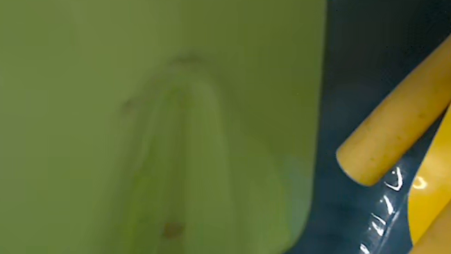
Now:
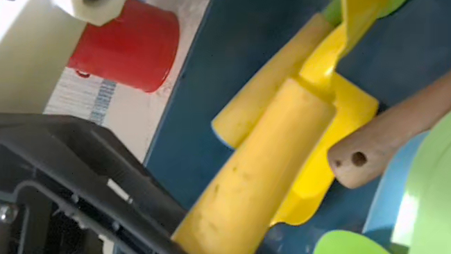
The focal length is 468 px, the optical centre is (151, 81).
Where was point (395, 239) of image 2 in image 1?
out of view
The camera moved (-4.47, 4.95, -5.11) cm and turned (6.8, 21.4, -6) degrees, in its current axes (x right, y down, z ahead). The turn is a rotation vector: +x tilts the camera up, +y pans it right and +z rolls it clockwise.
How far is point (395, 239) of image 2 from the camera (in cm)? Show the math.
Match in image 1: out of view, so can't triangulate
Depth ≈ 21.2 cm
